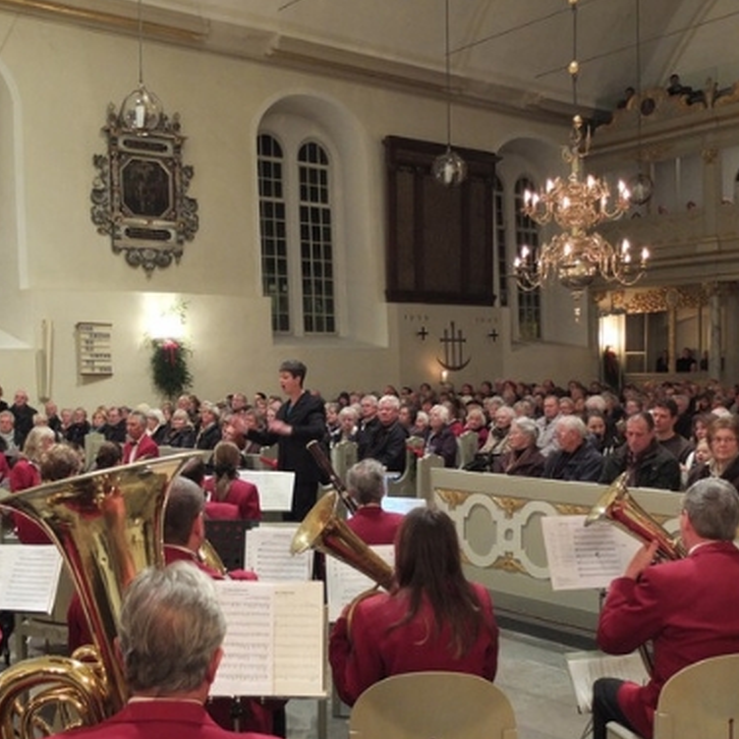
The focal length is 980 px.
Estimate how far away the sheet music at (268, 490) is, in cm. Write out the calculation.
Opposite edges: (238, 477), (294, 477)
Real size ≈ 36.2 cm
Size in the image = 294 − 238 = 56 px
Depth = focal length × real size / size in the image = 980 × 36.2 / 56 = 633.5 cm
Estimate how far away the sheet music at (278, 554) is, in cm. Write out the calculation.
Opposite edges: (244, 556), (313, 556)
Real size ≈ 29.4 cm
Size in the image = 313 − 244 = 69 px
Depth = focal length × real size / size in the image = 980 × 29.4 / 69 = 417.6 cm
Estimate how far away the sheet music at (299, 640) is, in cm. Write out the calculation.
Opposite edges: (300, 582), (299, 698)
Real size ≈ 32.2 cm
Size in the image = √((300 − 299)² + (698 − 582)²) = 116 px
Depth = focal length × real size / size in the image = 980 × 32.2 / 116 = 272.0 cm
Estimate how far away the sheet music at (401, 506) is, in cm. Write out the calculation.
Opposite edges: (381, 502), (425, 504)
Real size ≈ 24.1 cm
Size in the image = √((425 − 381)² + (504 − 502)²) = 44 px
Depth = focal length × real size / size in the image = 980 × 24.1 / 44 = 536.8 cm
